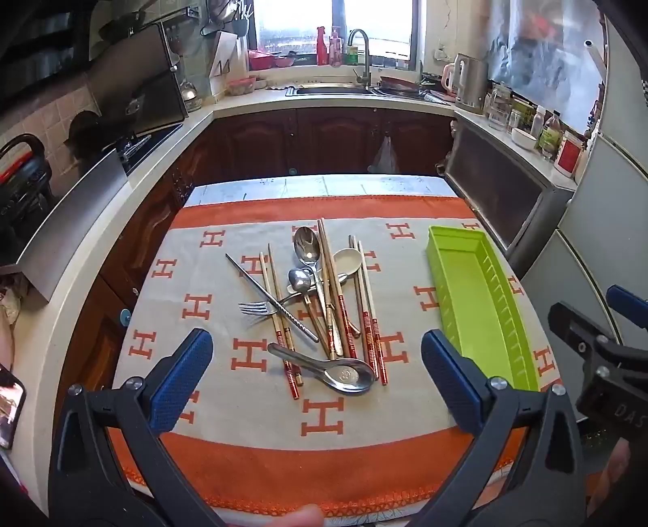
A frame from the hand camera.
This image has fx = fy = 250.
1. the spot at 288,52 or the spot at 405,357 nearer to camera
spot at 405,357
2. At what distance from the camera does the spot at 240,412 appear, in metres? No need to be exact.
0.23
3. What distance is there between the spot at 401,293 and the spot at 240,412, in metres? No need to be exact.
0.27
4. Camera distance of the spot at 501,351, in metres? No need to be exact.
0.26
5. the camera and the spot at 455,438 less than 0.09m apart? Yes or no?
No.
